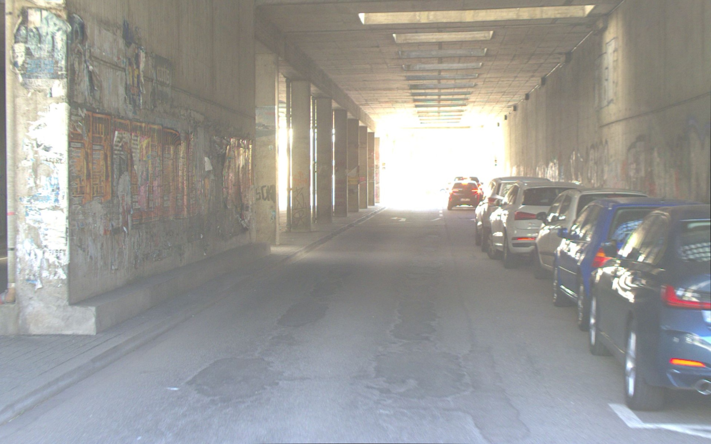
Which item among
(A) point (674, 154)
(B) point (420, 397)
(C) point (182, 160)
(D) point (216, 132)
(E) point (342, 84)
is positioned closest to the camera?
(B) point (420, 397)

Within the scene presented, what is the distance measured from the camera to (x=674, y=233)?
9.17 meters

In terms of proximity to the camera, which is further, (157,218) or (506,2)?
(506,2)

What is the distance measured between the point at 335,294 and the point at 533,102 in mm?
38374

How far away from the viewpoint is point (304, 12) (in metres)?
25.3

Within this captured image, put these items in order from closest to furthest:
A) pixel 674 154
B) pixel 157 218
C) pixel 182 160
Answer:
pixel 157 218
pixel 182 160
pixel 674 154

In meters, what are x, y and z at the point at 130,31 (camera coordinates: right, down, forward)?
(-2.39, -1.99, 13.66)

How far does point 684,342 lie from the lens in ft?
26.2

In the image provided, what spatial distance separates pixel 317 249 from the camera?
90.4 feet

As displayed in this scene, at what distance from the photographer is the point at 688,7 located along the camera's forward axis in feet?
64.7

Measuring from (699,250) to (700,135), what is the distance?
11.0 m

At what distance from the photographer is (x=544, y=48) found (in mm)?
33272

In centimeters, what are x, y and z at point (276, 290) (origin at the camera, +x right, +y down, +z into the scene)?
(-109, 102, 1786)

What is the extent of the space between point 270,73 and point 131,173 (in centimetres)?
1404

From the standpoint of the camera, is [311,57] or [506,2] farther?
[311,57]

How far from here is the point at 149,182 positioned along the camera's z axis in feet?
47.6

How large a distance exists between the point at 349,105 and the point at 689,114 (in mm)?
27230

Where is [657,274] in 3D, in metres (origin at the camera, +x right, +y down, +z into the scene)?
(2.16, 0.40, 9.00)

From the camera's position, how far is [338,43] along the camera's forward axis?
30768mm

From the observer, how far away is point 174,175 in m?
15.9

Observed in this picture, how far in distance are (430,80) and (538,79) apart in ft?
12.2

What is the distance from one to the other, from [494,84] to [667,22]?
24278 millimetres

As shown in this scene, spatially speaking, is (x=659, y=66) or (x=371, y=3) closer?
(x=659, y=66)
